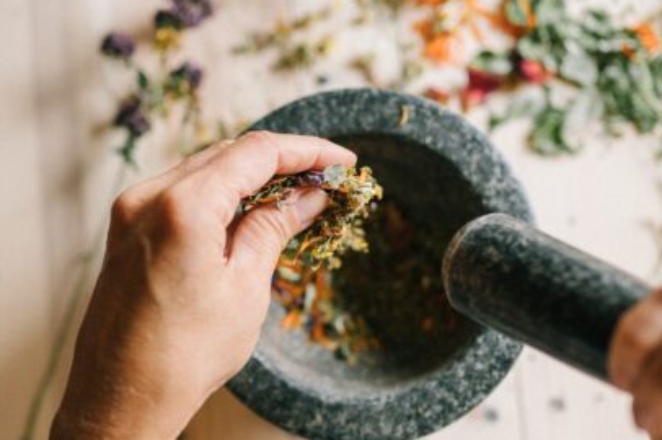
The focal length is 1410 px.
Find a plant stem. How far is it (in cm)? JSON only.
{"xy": [57, 354], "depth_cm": 60.7}
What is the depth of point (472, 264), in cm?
50.1
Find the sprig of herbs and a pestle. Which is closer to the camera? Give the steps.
Sprig of herbs: pixel (167, 72), depth: about 61.8 cm
Pestle: pixel (538, 289), depth: about 48.1 cm
Compare the depths: 48.1 < 61.8
Answer: pestle
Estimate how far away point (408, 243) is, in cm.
59.2
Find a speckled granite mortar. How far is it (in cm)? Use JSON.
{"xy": [428, 193], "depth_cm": 57.0}
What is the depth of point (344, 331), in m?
0.59
